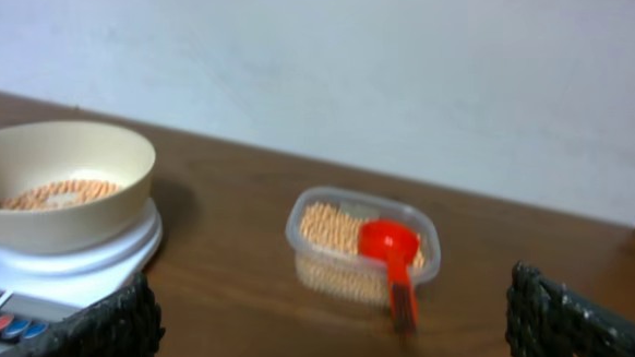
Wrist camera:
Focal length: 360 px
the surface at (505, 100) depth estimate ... 0.563 meters
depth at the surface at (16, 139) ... 0.361 meters
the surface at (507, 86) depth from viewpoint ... 0.553 meters
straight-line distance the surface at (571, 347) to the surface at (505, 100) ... 0.581 meters
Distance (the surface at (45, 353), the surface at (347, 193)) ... 0.371 meters
